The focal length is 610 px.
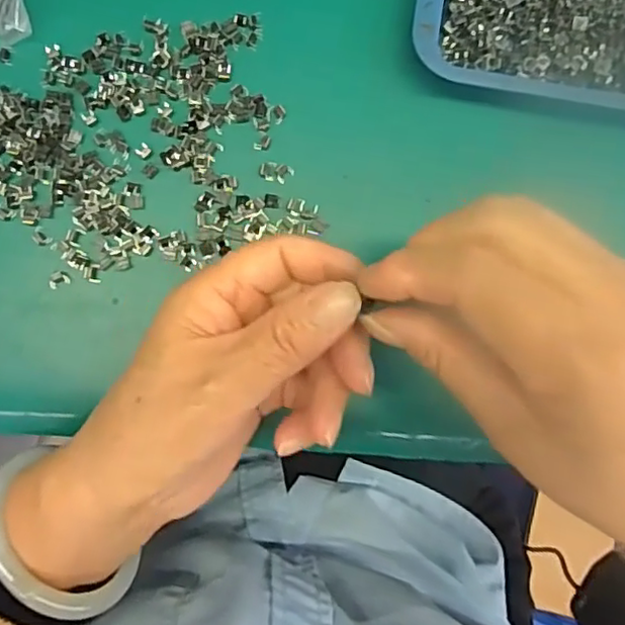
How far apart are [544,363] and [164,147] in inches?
7.67

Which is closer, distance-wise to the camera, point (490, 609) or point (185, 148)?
point (185, 148)

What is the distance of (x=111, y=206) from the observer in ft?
0.92

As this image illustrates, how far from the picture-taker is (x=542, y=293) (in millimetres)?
182

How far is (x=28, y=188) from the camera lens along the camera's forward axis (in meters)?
0.28

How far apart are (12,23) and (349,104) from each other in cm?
17.5

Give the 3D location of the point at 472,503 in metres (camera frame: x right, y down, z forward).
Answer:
(0.109, 0.128, 0.485)

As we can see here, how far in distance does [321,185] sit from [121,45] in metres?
0.12

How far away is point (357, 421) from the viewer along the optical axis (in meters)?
0.33

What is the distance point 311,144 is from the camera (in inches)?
11.64

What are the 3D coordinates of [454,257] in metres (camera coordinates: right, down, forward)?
(0.042, -0.018, 0.191)

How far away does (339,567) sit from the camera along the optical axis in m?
0.36

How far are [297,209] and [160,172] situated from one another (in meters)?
0.07

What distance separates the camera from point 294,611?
29.4 centimetres

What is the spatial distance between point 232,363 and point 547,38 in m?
0.23

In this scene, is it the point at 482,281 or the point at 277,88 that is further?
the point at 277,88

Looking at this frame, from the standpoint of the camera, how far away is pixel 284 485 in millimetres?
436

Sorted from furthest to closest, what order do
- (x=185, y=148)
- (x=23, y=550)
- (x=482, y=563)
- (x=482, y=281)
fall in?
(x=482, y=563)
(x=185, y=148)
(x=23, y=550)
(x=482, y=281)

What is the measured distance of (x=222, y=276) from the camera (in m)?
0.23

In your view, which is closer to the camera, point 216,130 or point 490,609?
point 216,130

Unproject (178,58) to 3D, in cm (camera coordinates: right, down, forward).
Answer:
(-6.8, -12.9, 28.5)

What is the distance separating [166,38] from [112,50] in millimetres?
28

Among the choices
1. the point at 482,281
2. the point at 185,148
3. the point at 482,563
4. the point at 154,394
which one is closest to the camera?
the point at 482,281
